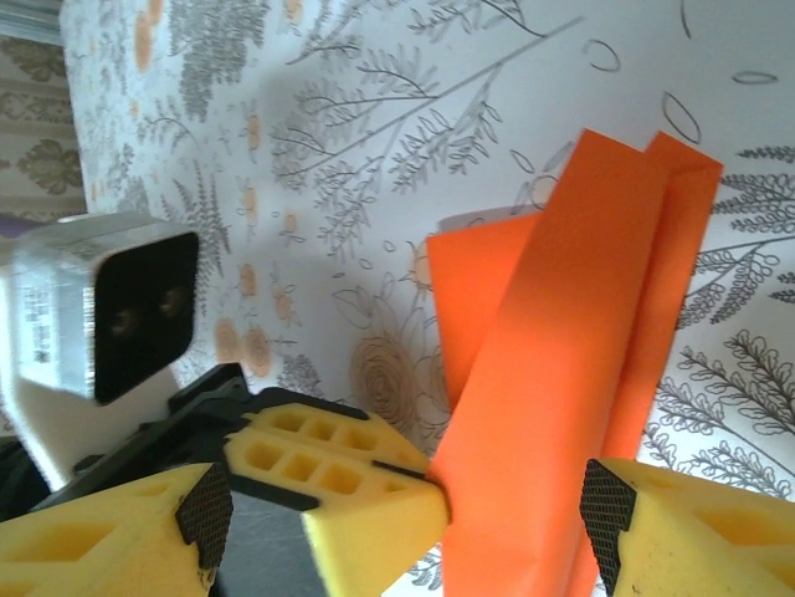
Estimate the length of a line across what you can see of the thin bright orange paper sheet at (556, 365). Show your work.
Actual size ≈ 6.4 cm
Endpoints: (440, 330), (653, 394)
Apparent size = √((653 - 440)² + (394 - 330)²) = 222 px
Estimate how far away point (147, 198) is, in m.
0.384
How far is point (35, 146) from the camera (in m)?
0.583
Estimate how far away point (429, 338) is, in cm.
16.7
